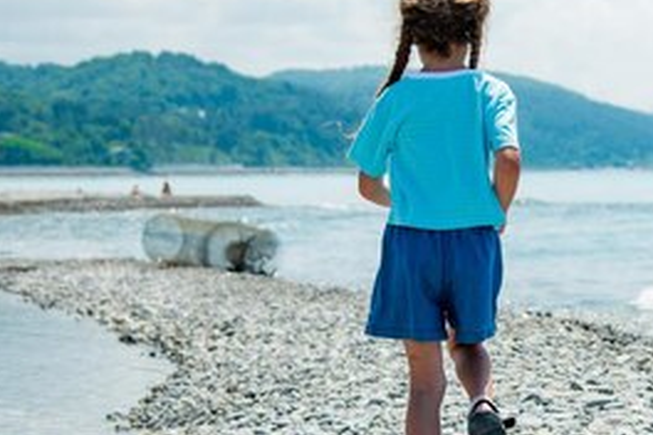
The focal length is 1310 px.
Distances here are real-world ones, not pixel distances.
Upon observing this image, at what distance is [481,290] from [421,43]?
52.1 inches

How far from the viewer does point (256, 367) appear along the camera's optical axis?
52.2ft

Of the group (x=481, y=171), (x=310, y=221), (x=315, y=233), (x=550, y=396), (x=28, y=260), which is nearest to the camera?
(x=481, y=171)

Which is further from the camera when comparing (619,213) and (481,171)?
(619,213)

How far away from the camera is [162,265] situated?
33932mm

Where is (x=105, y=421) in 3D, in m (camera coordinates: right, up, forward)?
(-2.08, -1.93, 12.88)

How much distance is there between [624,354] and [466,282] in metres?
10.0

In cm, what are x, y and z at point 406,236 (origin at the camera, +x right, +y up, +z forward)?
(42, -10, 687)

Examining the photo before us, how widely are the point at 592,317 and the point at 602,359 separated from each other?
7.84 m

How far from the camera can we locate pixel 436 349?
694cm

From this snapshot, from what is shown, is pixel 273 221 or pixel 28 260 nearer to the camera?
pixel 28 260

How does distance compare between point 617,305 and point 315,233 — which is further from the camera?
point 315,233

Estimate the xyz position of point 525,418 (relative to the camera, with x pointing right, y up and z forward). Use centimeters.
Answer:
(163, -165, 1067)

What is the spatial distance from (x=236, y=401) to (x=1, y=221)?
54.1 meters

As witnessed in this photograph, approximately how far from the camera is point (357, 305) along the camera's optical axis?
78.2 feet

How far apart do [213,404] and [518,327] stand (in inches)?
292

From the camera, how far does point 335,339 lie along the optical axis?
18.0 m

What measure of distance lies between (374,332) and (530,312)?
1635 cm

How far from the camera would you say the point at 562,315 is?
22.8 m

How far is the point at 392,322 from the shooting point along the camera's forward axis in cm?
688

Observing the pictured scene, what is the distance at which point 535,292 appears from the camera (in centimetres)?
2855

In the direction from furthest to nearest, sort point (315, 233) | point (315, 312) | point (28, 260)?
point (315, 233)
point (28, 260)
point (315, 312)

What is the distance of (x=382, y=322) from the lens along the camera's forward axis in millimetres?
6908
